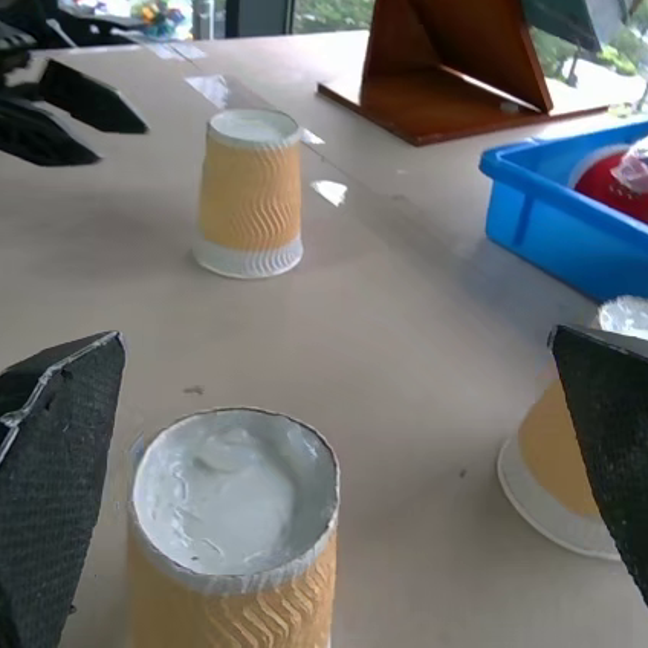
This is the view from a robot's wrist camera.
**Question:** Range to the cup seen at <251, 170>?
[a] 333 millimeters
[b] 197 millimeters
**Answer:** [a]

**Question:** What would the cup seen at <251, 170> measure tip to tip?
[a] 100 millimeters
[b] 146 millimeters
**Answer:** [a]

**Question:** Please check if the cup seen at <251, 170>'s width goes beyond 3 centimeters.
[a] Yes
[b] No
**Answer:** [a]

